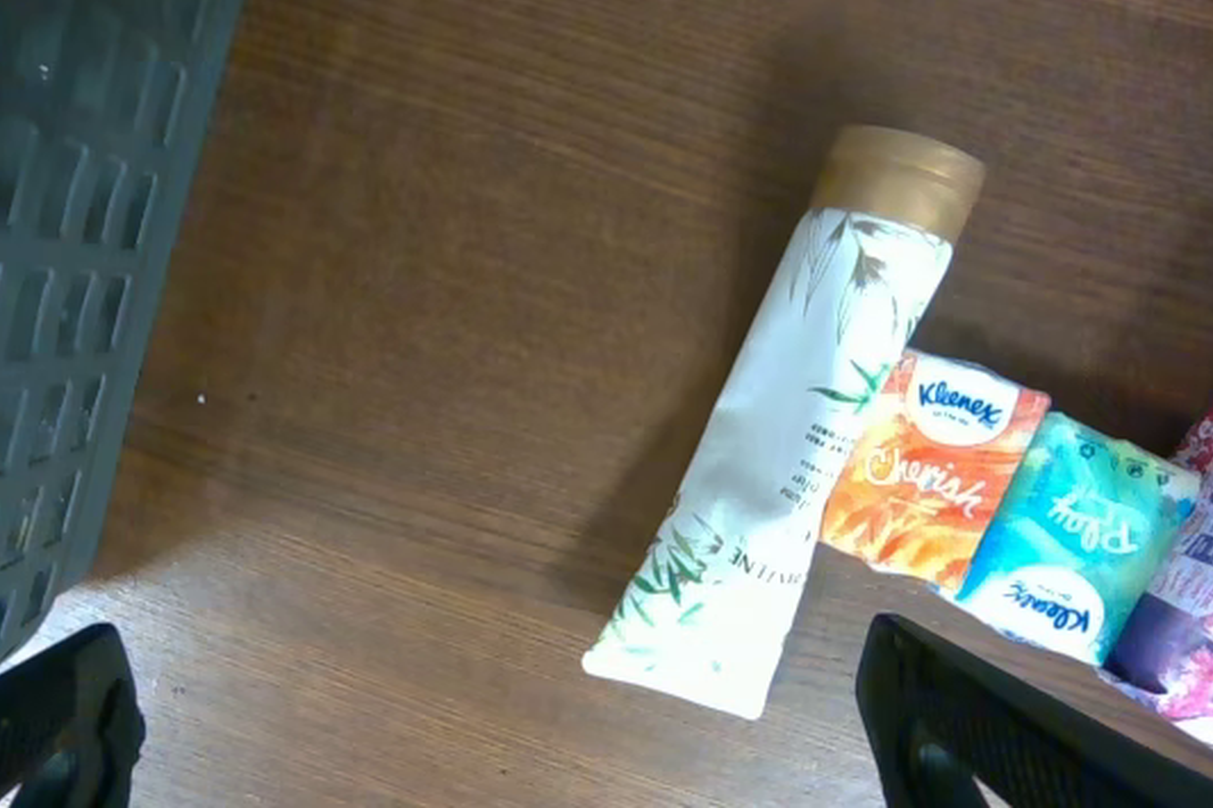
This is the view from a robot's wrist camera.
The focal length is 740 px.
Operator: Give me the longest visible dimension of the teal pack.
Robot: approximately 7.4 cm
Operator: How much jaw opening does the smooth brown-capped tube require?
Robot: approximately 2.8 cm
